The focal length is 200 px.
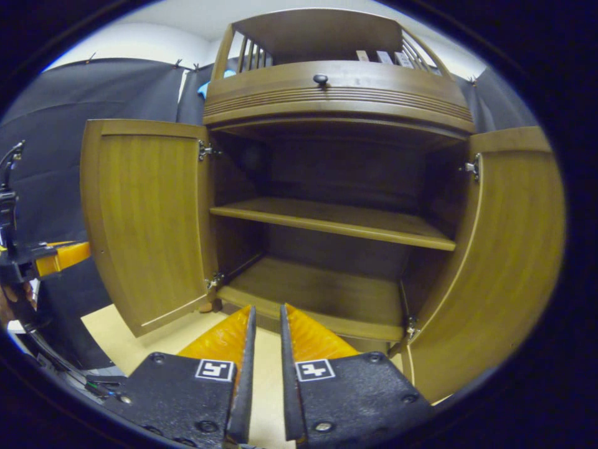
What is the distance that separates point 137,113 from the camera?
0.632 m

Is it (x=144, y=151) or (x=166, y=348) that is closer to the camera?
(x=144, y=151)

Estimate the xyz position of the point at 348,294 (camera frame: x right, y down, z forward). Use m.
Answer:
(0.146, 0.219, 0.522)

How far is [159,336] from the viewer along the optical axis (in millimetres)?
340

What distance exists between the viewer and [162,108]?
0.703 metres

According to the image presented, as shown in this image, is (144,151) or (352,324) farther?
(352,324)

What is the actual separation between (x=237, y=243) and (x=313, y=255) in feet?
0.877

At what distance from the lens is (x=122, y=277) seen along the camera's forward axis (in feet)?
0.751

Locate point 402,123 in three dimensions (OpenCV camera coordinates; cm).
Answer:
(16.3, -17.0, 23.5)

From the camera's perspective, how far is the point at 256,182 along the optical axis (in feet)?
1.811

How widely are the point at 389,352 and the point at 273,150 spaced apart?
73.8cm

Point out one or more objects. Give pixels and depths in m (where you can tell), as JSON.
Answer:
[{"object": "brown wooden shoe cabinet", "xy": [334, 100], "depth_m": 0.251}, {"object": "dark knob", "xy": [320, 79]}]

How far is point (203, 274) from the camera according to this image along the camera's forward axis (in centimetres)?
41.9

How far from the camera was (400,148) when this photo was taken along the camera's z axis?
46.5 cm

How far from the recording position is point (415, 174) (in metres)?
0.480

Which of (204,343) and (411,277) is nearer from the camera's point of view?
(204,343)

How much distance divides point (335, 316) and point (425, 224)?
0.313m

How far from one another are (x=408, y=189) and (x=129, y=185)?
0.638 metres
